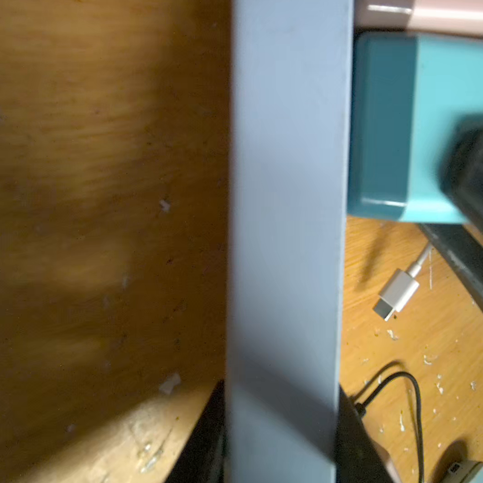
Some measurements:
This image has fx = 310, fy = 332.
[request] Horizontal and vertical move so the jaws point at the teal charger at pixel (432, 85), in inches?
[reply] 1.4 inches to the right, then 3.2 inches up
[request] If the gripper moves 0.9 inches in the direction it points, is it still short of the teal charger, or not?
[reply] nope
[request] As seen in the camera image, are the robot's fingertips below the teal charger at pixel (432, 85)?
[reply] yep
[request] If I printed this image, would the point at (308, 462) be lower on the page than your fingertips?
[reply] yep
